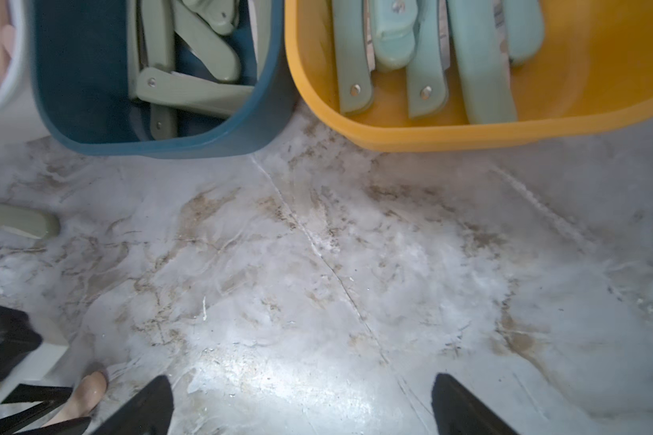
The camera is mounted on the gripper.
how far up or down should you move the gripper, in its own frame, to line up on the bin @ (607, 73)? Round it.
Up by 10 centimeters
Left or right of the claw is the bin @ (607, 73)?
Right
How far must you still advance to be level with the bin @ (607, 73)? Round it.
9 centimeters
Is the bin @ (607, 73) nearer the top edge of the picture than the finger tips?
Yes
